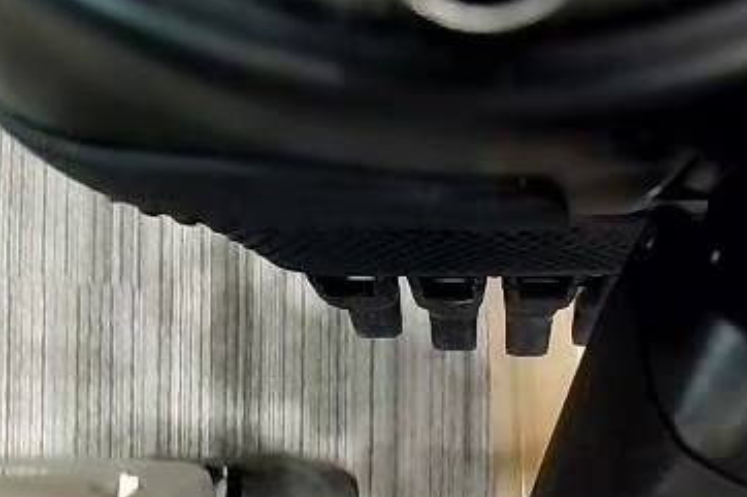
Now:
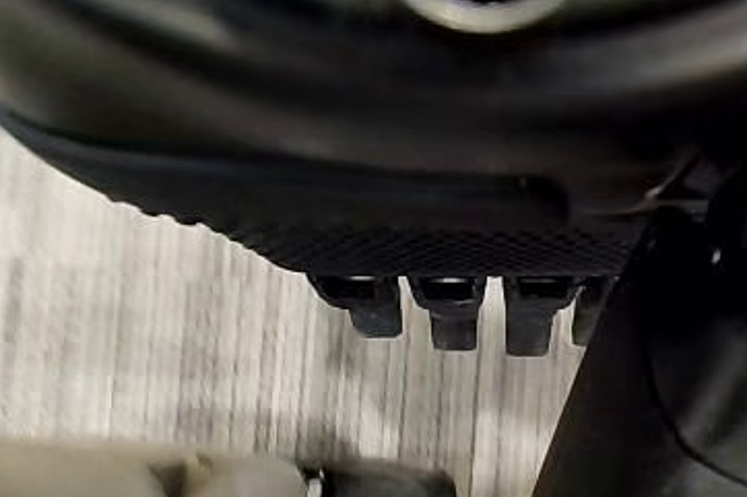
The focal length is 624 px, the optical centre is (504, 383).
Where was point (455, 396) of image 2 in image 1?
[355, 390]
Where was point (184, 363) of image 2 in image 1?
[79, 368]
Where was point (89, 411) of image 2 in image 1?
out of view
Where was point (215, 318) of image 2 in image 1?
[109, 322]
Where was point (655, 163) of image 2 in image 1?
on the gripper
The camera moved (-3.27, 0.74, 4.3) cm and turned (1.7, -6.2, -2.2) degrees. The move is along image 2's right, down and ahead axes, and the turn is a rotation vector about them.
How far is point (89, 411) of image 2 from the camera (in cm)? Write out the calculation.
Same point in image 1: out of view, so can't triangulate
Estimated depth ≈ 52.4 cm
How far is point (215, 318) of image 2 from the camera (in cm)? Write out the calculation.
Same point in image 1: (109, 322)
Lens distortion: small
With the camera's turn undone = (109, 322) rotated by (-1.7, 6.2, 2.2) degrees = (201, 331)
Parallax in x = 201 - 215 = -14 px
Pixels from centre = 201 - 504 = -303 px
Depth = (focal length * move right - pixels from centre * move ahead) / parallax = (624 * (-3.27) - (-303) * 4.3) / (-14) = (-2040.48 - (-1302.9)) / (-14) = -737.58 / (-14) = 52.7 cm
